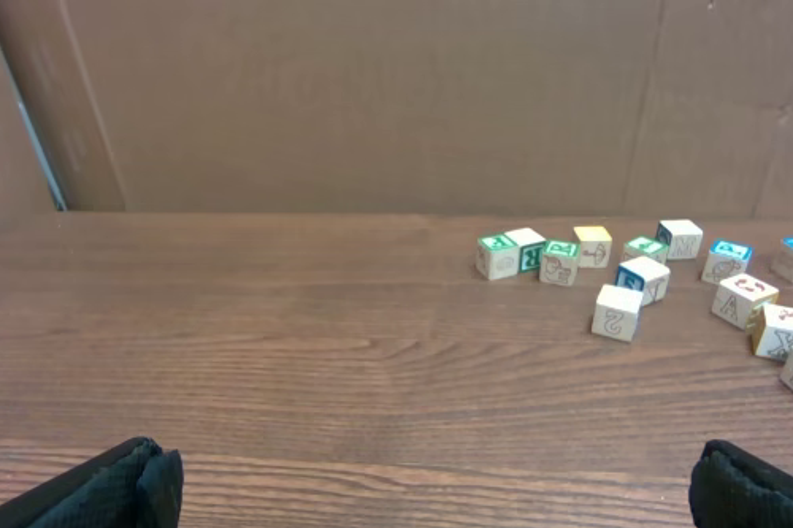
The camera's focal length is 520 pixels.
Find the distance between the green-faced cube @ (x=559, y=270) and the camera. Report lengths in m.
0.462 meters.

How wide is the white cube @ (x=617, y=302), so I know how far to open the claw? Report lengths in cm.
3.0 centimeters.

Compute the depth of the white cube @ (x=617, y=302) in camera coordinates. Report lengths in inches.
15.2 inches.

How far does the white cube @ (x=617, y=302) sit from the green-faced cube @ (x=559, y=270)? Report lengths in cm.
8.4 centimeters.

